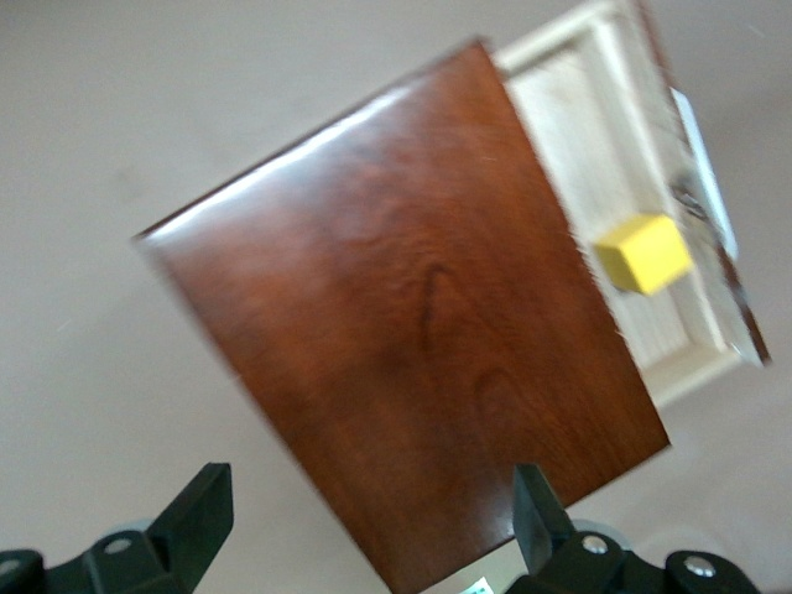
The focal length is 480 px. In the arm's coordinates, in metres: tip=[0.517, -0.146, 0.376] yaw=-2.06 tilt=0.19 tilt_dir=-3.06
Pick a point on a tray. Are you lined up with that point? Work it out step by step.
Tray: pixel (619, 149)
Where the gripper would land: (359, 332)
Offset right in the picture ~ 0.230 m
Offset up in the picture ~ 0.126 m
Picture right, in the arm's axes = (cos(yaw), sin(yaw)) = (cos(-2.06), sin(-2.06)) = (-0.470, -0.883)
Picture up, in the arm's axes = (-sin(yaw), cos(yaw)) = (0.883, -0.470)
Move = offset right * picture right + offset up * picture up = 0.230 * (-0.470, -0.883) + 0.126 * (0.883, -0.470) = (0.003, -0.262) m
New position = tip + move = (0.517, -0.146) + (0.003, -0.262) = (0.520, -0.408) m
Distance to move = sqrt(0.003**2 + (-0.262)**2) = 0.262 m
Lined up (within 0.02 m)? 0.262 >= 0.02, so no
